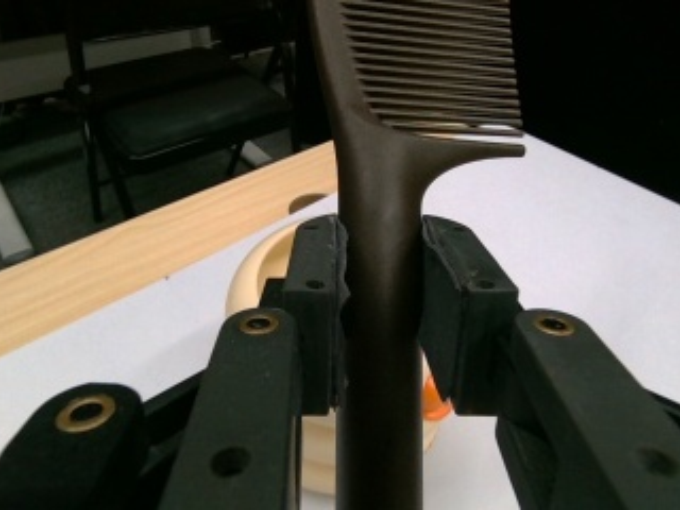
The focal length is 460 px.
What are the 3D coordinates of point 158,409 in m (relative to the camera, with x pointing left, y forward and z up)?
(0.027, 0.068, -0.023)

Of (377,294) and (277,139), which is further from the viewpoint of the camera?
(277,139)

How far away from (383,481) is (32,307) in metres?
0.305

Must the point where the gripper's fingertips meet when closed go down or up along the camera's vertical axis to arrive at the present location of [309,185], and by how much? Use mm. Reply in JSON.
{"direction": "up", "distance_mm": 67}

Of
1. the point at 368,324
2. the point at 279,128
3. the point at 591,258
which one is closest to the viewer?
the point at 368,324

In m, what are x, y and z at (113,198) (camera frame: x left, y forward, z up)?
(0.667, 1.369, 0.166)

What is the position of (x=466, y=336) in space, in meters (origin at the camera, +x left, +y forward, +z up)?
(-0.022, 0.079, -0.014)

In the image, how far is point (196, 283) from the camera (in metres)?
0.310

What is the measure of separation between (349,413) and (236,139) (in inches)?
37.17

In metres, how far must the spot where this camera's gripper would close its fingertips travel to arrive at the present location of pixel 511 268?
0.256

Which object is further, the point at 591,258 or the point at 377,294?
the point at 591,258

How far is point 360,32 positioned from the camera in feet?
0.374

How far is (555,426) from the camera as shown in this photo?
58 millimetres

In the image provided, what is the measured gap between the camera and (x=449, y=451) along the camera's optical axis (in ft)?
0.772

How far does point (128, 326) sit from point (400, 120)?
234mm

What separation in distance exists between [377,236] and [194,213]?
1.061 feet

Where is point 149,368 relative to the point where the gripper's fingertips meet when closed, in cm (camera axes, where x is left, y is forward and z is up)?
(11.9, 14.9, -6.2)

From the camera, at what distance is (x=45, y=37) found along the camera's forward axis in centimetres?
126.2

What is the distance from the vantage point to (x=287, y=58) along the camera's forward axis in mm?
1087

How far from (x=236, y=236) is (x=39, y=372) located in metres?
0.167

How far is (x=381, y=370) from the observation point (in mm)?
97

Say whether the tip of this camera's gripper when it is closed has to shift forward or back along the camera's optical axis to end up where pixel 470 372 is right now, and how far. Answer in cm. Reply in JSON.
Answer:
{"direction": "back", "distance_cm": 3.1}

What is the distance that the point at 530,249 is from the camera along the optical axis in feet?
1.172

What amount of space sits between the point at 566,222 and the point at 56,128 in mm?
1815

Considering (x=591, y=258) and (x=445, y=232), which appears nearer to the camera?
(x=445, y=232)

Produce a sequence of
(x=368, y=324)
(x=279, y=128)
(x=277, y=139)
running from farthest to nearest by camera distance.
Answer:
1. (x=277, y=139)
2. (x=279, y=128)
3. (x=368, y=324)

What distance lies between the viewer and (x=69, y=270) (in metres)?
0.338
